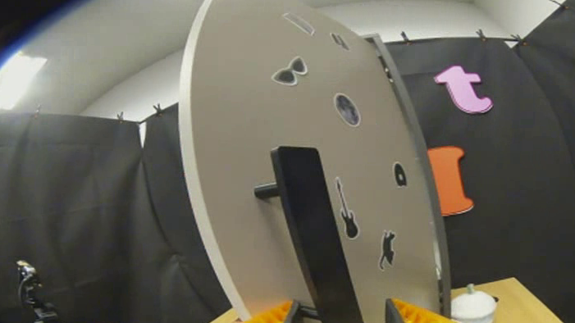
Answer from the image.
[request] What is the distance between the camera and the surface at column 256, row 202?
(1) 5.0 cm (2) 10.3 cm (3) 14.8 cm (4) 7.2 cm
[reply] (3)
[request] Find the depth of the surface at column 312, row 156.
(1) 8.0 cm (2) 15.7 cm
[reply] (2)
[request] I'm trying to figure out how much farther back the surface at column 250, row 111 is than the surface at column 329, row 270. Any idea?
(1) 7.0 cm (2) 3.6 cm (3) 26.3 cm (4) 13.6 cm
[reply] (2)
[request] Could you tell me how far apart the surface at column 193, row 258 and the surface at column 260, row 18 really are?
(1) 101.5 cm (2) 57.2 cm
[reply] (1)
[request] What's the depth of the surface at column 241, row 191 in this frame?
(1) 14.4 cm (2) 7.5 cm
[reply] (1)
[request] How far back from the lens is the surface at column 260, row 18?
(1) 67.4 cm (2) 38.3 cm (3) 21.7 cm
[reply] (3)
[request] Using depth, how far is the surface at column 256, row 202 from the surface at column 250, row 111?
(1) 6.8 cm (2) 10.4 cm (3) 24.5 cm (4) 16.0 cm
[reply] (1)
